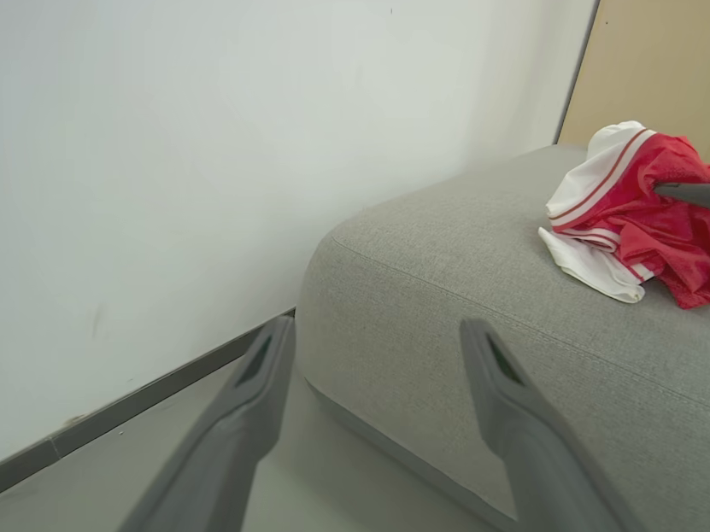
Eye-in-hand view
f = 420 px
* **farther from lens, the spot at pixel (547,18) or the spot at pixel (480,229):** The spot at pixel (547,18)
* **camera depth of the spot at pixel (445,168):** 1.167 m
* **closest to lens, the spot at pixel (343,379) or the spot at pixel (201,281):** The spot at pixel (343,379)
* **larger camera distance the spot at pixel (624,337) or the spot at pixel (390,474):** The spot at pixel (390,474)
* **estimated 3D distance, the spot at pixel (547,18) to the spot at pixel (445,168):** 0.650 m
